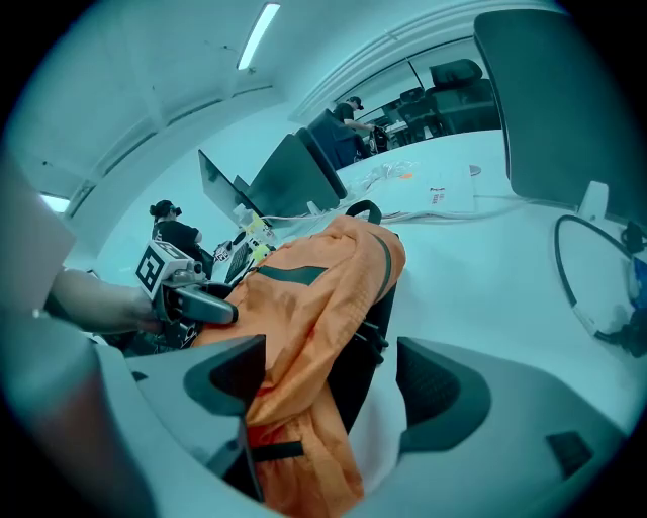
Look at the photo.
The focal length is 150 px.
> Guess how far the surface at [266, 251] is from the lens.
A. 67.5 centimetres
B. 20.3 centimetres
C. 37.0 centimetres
C. 37.0 centimetres
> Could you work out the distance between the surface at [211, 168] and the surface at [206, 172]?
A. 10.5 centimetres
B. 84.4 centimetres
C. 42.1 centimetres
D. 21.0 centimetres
A. 10.5 centimetres
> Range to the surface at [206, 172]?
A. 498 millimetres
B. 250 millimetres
A. 498 millimetres
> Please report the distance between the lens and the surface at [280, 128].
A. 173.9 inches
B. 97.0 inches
B. 97.0 inches
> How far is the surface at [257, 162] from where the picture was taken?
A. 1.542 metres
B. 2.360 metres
B. 2.360 metres
